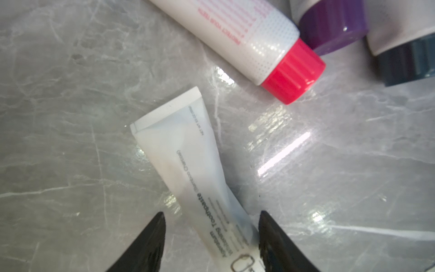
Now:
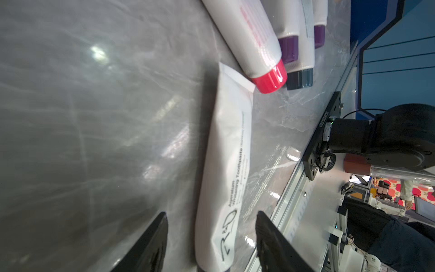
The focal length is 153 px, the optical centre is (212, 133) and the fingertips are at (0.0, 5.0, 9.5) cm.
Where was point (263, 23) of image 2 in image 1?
[240, 9]
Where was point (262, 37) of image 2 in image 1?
[238, 31]
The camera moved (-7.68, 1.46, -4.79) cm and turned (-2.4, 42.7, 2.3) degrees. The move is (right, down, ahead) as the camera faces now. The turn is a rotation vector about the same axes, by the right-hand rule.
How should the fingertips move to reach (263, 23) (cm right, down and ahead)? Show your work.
In image 1: (240, 9)
Lens distortion: small
Corrected for the turn = (240, 9) rotated by (2.4, -42.7, -2.3) degrees = (107, -25)
Disparity in x = 107 - 263 = -156 px
Pixels from centre = 107 - 212 = -105 px
Depth = (focal length * move right - pixels from centre * move ahead) / disparity = (153 * (-7.68) - (-105) * (-4.79)) / (-156) = (-1175.04 - 502.95) / (-156) = -1677.99 / (-156) = 10.8 cm
Right of the camera ≈ 3.6 cm
Down from the camera ≈ -7.3 cm
Offset = (right, down, depth) - fingertips = (3.6, -7.3, 10.8) - (0.0, 5.0, 9.5) = (3.6, -12.3, 1.3) cm
Between the fingers? no
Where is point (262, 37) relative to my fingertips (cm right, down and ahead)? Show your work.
In image 1: (238, 31)
Lens distortion: small
Corrected for the turn = (238, 31) rotated by (2.4, -42.7, -2.3) degrees = (105, 2)
Disparity in x = 105 - 262 = -157 px
Pixels from centre = 105 - 212 = -107 px
Depth = (focal length * move right - pixels from centre * move ahead) / disparity = (153 * (-7.68) - (-107) * (-4.79)) / (-157) = (-1175.04 - 512.53) / (-157) = -1687.57 / (-157) = 10.7 cm
Right of the camera ≈ 3.5 cm
Down from the camera ≈ -6.3 cm
Offset = (right, down, depth) - fingertips = (3.5, -6.3, 10.7) - (0.0, 5.0, 9.5) = (3.5, -11.3, 1.2) cm
Between the fingers? no
